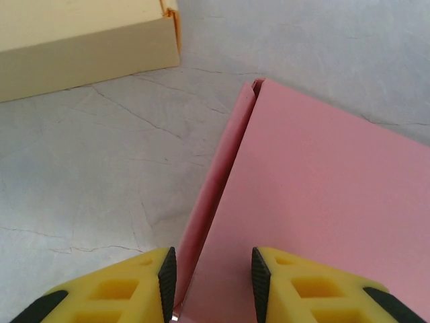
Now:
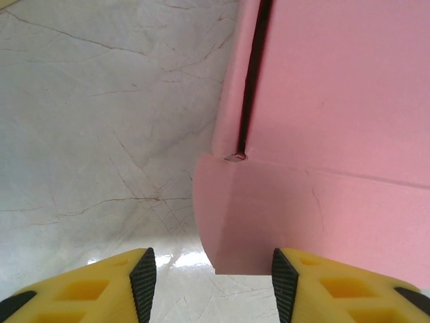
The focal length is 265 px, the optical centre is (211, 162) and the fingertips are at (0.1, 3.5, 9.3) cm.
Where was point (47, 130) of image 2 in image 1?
[88, 176]
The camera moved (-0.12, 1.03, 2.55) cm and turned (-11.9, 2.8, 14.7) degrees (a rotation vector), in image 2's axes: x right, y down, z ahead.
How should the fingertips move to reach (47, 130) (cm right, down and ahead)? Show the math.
Match in image 1: (88, 176)
Lens distortion: small
Without the rotation = (88, 176) rotated by (11.9, -2.8, -14.7) degrees = (73, 154)
Disparity in x = 73 - 47 = 26 px
Pixels from centre = 73 - 211 = -138 px
Depth = (focal length * move right - pixels from centre * move ahead) / disparity = (265 * (-0.12) - (-138) * 2.55) / 26 = (-31.8 - (-351.9)) / 26 = 320.1 / 26 = 12.3 cm
Right of the camera = (x - centre x) * depth / focal length = (47 - 211) * 12.3 / 265 = -7.6 cm
Down from the camera = (y - centre y) * depth / focal length = (130 - 162) * 12.3 / 265 = -1.5 cm
From the fingertips = (right, down, depth) - fingertips = (-7.6, -1.5, 12.3) - (0.1, 3.5, 9.3) = (-7.7, -5.0, 3.0) cm
Would the fingertips close on that exact spot? no
